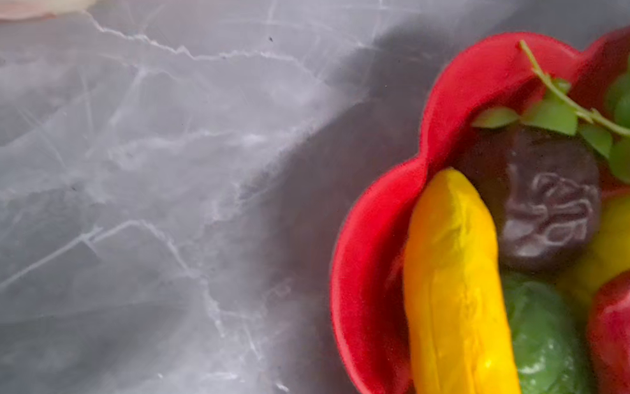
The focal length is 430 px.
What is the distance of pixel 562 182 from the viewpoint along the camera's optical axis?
17.7cm

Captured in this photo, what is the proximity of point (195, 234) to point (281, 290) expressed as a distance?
46mm

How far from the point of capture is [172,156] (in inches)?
7.53

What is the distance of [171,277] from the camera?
180 mm

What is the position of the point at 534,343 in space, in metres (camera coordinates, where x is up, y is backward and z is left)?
(-0.050, -0.164, -0.076)

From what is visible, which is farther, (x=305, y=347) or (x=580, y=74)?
(x=580, y=74)

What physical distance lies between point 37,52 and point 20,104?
0.024 metres

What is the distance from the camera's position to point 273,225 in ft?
0.655

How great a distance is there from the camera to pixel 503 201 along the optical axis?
0.173 metres

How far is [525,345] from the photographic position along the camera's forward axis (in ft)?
0.536

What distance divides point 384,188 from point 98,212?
0.120 metres

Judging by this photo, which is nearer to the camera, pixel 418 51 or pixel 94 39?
pixel 94 39

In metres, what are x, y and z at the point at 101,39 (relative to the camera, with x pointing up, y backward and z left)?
(0.068, -0.192, 0.100)

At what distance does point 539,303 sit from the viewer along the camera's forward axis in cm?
16.9

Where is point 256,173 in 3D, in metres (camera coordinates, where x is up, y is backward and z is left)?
(0.010, -0.202, 0.029)

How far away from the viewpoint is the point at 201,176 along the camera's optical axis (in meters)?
0.193

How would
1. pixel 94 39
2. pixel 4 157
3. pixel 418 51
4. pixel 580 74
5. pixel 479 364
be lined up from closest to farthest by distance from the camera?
pixel 479 364 → pixel 4 157 → pixel 94 39 → pixel 580 74 → pixel 418 51

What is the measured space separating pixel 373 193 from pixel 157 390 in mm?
117

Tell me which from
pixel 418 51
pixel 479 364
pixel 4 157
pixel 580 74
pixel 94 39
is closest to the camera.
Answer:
pixel 479 364

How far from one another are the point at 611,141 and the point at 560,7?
114mm

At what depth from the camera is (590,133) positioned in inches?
7.56

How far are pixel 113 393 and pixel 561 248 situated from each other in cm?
18.4

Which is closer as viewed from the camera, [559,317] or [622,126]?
[559,317]
